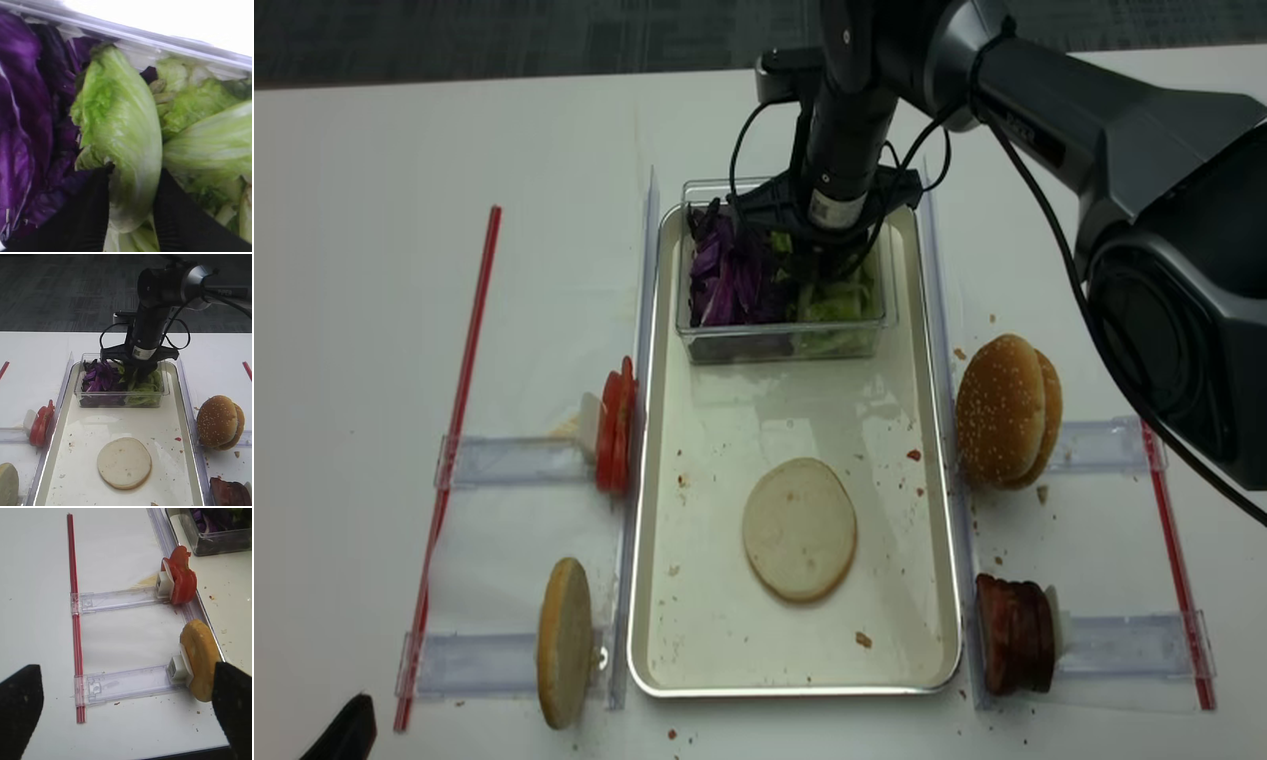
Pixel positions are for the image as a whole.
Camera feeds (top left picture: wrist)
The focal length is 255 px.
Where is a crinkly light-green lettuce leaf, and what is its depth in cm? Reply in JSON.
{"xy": [119, 131], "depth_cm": 10.3}
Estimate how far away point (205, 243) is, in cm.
6.4
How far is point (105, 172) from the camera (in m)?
0.111
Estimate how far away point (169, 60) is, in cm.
12.4
